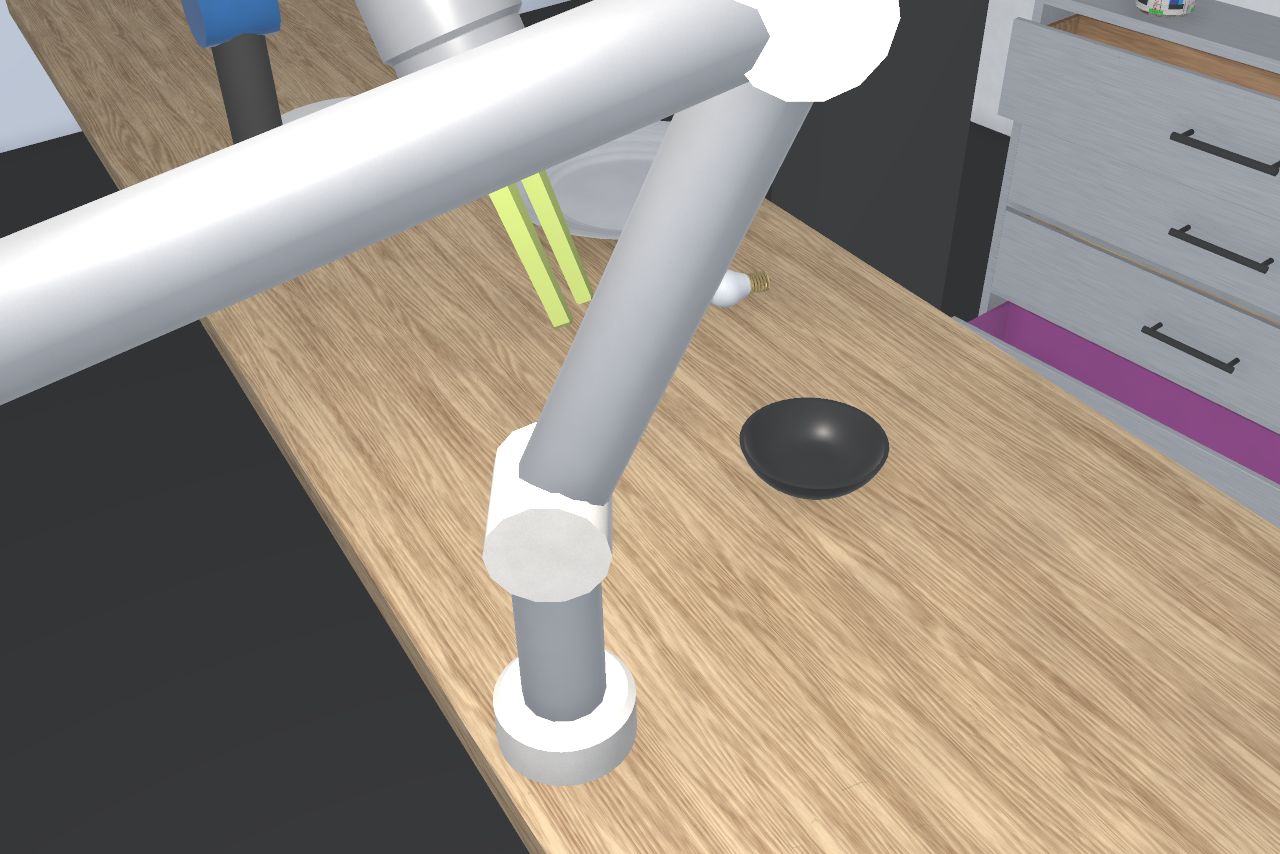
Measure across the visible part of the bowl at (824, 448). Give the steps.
Physical size ≈ 9.6 cm
Endpoints: (741, 448), (888, 448)
Size in the image = 888 - 741 = 147 px
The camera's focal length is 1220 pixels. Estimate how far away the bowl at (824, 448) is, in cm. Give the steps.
Distance from the camera = focal length × physical size / size in the image = 1220 × 9.6 / 147 = 79.7 cm
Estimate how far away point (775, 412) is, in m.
0.833
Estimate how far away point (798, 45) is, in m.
0.395
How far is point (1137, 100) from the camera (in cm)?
167.7
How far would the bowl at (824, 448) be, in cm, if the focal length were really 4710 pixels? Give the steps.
Distance from the camera = focal length × physical size / size in the image = 4710 × 9.6 / 147 = 307.6 cm
